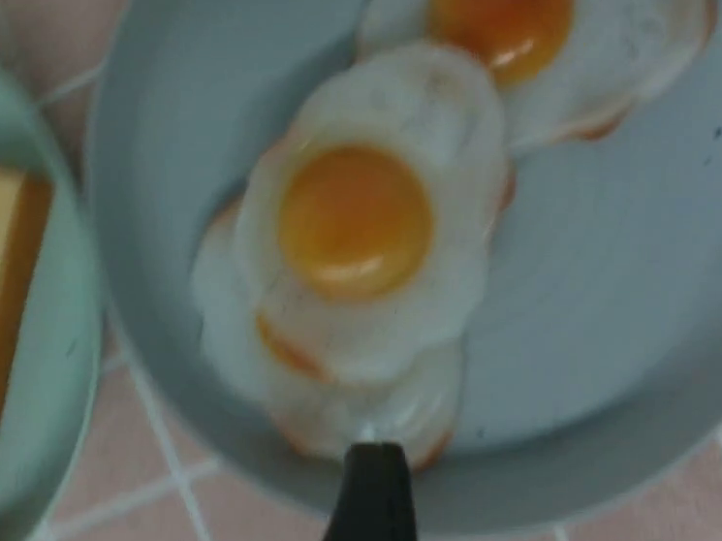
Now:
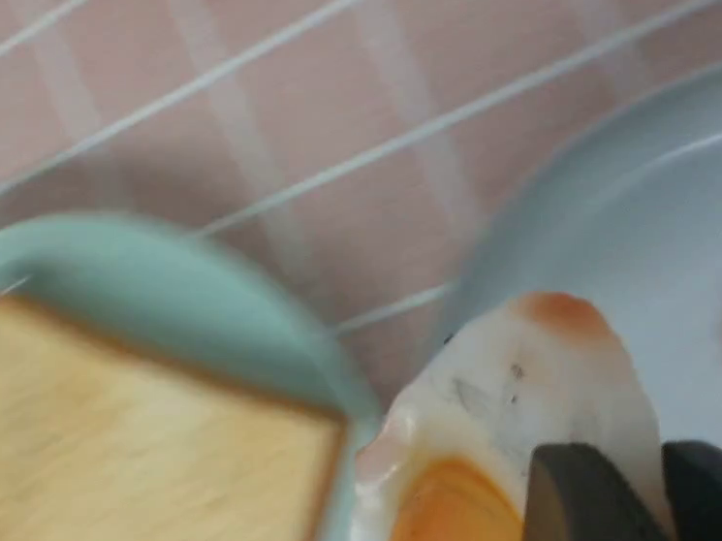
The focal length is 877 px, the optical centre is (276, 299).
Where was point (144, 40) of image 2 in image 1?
out of view
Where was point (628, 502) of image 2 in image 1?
on the gripper
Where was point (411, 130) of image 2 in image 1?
out of view
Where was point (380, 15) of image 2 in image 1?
out of view
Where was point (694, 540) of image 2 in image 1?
on the gripper
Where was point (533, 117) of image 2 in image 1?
out of view
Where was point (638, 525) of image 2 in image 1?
on the gripper
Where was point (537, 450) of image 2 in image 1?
on the gripper
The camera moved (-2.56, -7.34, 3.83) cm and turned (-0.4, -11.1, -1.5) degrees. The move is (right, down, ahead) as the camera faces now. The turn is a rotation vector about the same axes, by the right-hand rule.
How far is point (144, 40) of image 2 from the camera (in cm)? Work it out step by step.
Same point in image 1: out of view, so can't triangulate
Depth ≈ 25.0 cm
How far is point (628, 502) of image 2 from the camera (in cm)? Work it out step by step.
Same point in image 1: it moves with the camera, so can't triangulate
Depth ≈ 9.5 cm
